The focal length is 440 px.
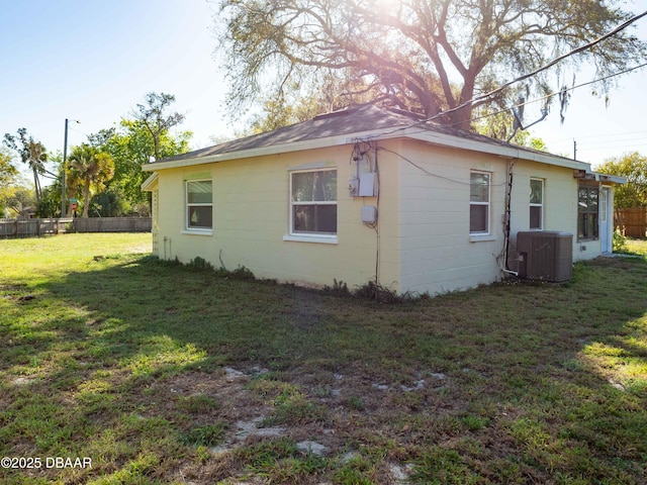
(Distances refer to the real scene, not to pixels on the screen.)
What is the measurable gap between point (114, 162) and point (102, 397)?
130 ft

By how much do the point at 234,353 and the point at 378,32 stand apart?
15.1 m

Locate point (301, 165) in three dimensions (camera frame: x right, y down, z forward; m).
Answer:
(-0.39, -1.40, 7.89)

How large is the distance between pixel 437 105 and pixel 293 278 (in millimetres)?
12900

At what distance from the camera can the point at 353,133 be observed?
677cm

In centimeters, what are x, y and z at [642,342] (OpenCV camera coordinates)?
(335, 104, 459)

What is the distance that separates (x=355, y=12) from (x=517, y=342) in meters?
13.6

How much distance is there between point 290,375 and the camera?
12.3 ft

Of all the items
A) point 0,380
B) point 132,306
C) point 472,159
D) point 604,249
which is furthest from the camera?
point 604,249

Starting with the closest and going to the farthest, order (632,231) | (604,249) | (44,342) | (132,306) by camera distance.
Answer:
(44,342)
(132,306)
(604,249)
(632,231)

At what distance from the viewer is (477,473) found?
2.31 m

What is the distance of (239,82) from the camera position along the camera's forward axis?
1543 centimetres

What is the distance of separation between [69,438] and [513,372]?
11.0 feet

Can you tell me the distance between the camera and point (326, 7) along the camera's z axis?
1532 cm

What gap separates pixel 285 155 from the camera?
8172mm

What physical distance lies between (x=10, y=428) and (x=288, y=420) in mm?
1742

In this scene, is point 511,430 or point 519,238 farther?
point 519,238

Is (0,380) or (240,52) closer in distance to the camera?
(0,380)

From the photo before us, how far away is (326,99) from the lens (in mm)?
17406

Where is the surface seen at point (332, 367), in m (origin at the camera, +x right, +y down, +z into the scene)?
(0.08, 1.12, 3.93)

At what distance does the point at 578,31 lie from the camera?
1451 centimetres

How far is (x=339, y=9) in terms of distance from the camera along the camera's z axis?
49.4ft

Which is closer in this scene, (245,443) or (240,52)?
(245,443)
